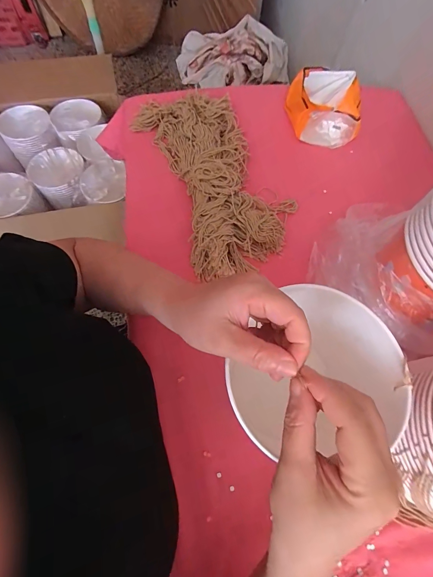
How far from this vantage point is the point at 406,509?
0.326 meters

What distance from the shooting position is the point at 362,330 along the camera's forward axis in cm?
28.5

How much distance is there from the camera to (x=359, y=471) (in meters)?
0.152

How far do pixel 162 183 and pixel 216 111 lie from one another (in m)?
0.225

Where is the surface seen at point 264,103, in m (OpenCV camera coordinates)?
(0.094, -0.364, 0.561)

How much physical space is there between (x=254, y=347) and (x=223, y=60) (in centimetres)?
113.5

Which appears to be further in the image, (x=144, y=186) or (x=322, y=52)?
(x=322, y=52)

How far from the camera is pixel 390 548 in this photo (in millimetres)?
314

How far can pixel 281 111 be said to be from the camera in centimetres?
57.2

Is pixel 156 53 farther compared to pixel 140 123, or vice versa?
pixel 156 53

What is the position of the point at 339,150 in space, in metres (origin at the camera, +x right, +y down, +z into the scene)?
(0.236, -0.265, 0.550)

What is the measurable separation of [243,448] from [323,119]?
56.5 centimetres

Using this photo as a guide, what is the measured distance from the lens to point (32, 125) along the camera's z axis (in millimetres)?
950

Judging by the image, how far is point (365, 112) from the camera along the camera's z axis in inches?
25.67

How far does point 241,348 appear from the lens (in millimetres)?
195

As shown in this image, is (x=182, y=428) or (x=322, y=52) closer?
(x=182, y=428)

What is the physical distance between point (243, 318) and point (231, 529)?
27.0 centimetres

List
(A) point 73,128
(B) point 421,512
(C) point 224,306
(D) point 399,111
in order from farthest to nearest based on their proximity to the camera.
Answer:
(A) point 73,128, (D) point 399,111, (B) point 421,512, (C) point 224,306

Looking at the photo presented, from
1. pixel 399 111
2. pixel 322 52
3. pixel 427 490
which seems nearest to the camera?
pixel 427 490

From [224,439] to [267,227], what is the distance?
29.3cm

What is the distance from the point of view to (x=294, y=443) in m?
0.174

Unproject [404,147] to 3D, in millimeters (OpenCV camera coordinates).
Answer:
(425, -319, 647)

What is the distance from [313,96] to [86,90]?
1.133 meters
